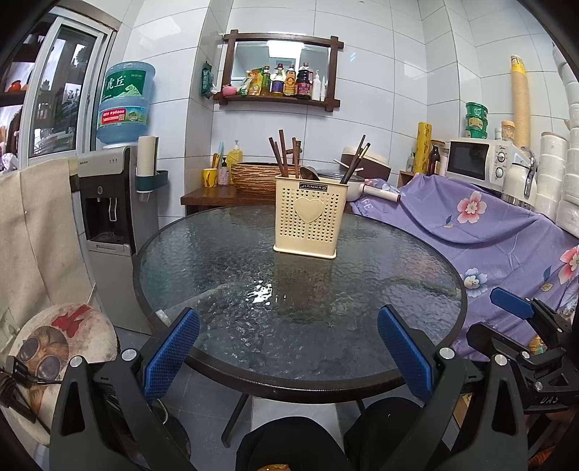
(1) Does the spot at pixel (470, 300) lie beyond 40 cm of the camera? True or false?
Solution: True.
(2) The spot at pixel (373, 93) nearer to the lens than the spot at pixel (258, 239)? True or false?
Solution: False.
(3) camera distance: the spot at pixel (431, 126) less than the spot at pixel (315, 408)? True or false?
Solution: False.
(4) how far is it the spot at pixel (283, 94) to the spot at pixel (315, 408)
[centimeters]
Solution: 162.1 cm.
